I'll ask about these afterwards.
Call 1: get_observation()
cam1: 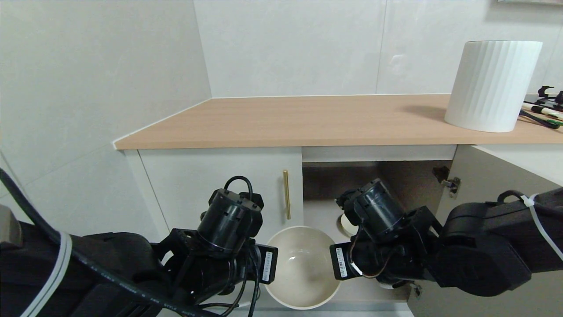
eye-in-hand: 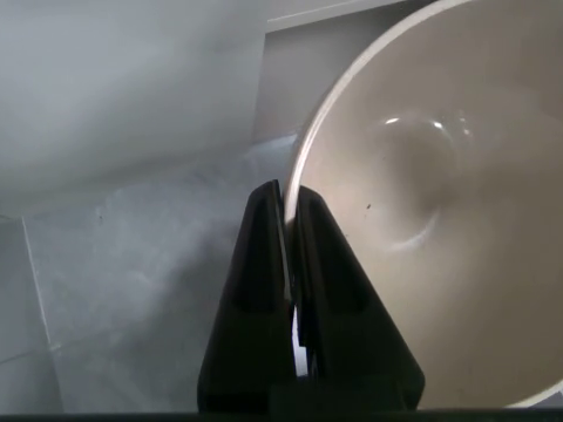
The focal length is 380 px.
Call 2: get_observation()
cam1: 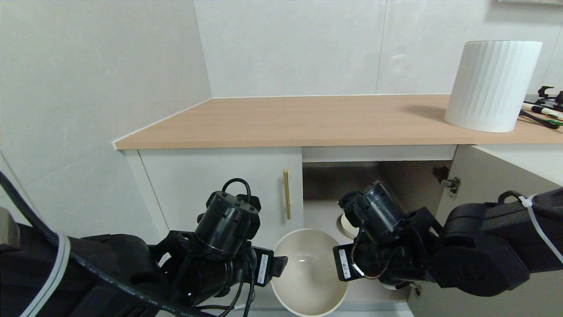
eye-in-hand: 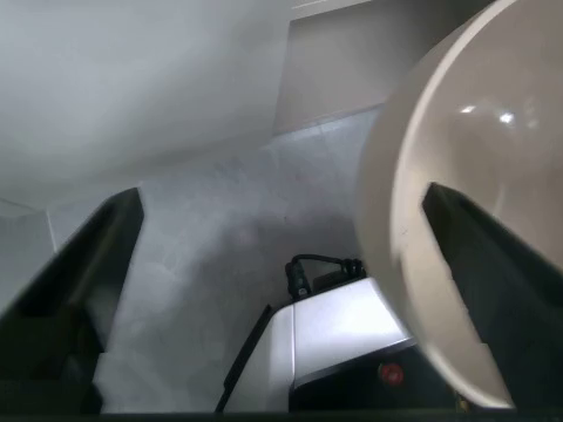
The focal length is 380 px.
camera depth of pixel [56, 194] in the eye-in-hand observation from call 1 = 531 mm
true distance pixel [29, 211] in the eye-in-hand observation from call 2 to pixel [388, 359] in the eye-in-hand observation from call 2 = 571 mm
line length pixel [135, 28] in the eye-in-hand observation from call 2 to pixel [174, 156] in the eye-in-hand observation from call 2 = 288 mm
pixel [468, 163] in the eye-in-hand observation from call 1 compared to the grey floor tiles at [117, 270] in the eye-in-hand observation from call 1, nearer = pixel [468, 163] in the eye-in-hand observation from call 1
